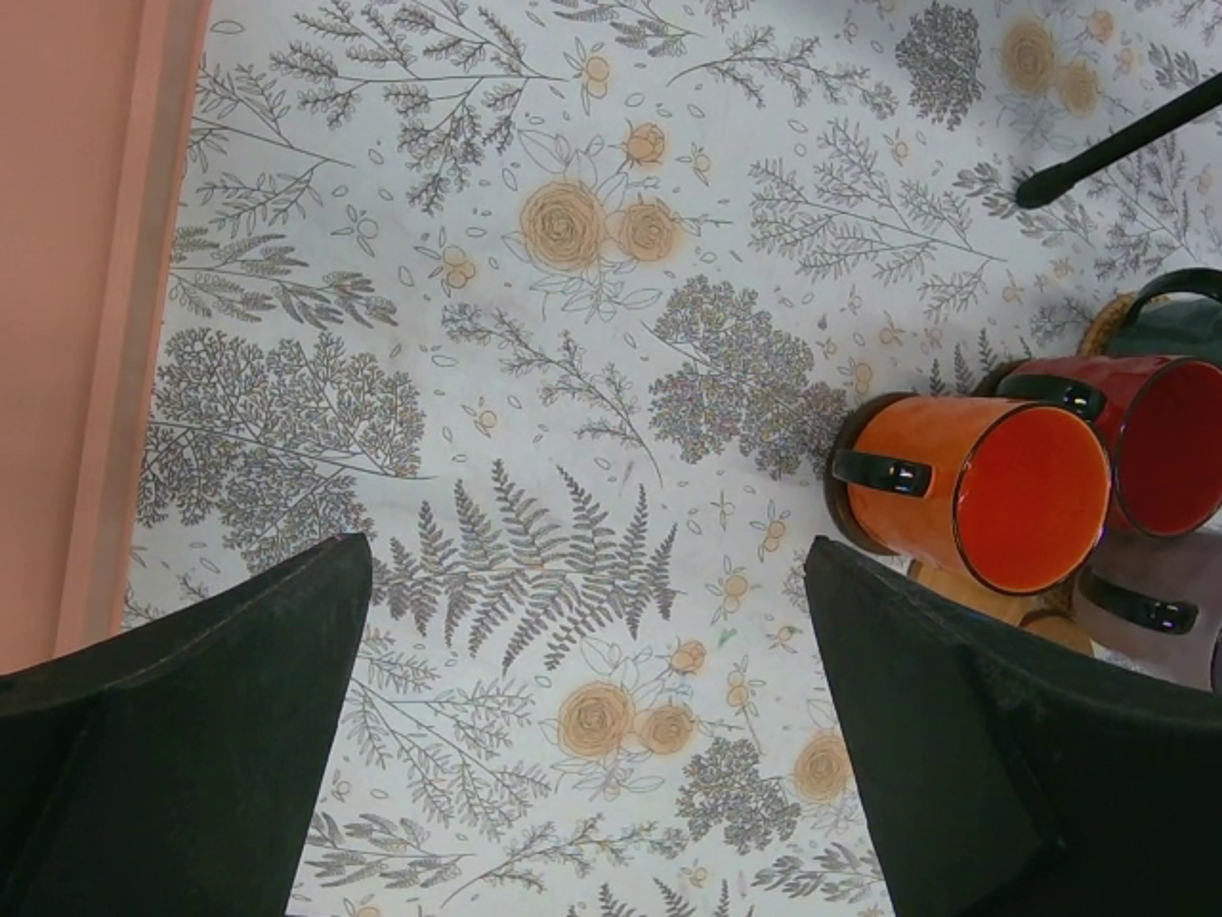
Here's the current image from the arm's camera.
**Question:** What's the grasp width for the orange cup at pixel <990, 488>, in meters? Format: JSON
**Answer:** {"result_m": 0.078}

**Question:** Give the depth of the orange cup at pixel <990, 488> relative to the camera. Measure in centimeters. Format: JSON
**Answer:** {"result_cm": 39.4}

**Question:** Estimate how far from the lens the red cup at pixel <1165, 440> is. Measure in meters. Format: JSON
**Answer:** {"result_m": 0.393}

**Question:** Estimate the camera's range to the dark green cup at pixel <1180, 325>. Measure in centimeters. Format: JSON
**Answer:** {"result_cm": 39.9}

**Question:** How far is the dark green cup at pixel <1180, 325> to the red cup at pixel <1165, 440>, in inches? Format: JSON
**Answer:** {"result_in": 2.5}

